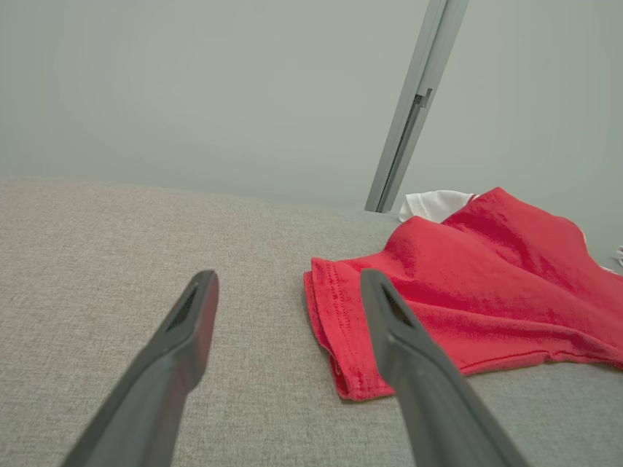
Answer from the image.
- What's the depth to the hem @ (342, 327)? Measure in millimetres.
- 232 millimetres
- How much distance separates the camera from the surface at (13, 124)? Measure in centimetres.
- 62.6 centimetres
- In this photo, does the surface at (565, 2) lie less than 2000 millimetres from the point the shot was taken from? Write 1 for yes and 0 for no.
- 1
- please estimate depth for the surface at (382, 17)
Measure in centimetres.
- 62.3 centimetres
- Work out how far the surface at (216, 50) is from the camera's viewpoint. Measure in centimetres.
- 61.5 centimetres
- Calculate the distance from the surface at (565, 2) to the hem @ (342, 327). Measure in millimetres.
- 757 millimetres
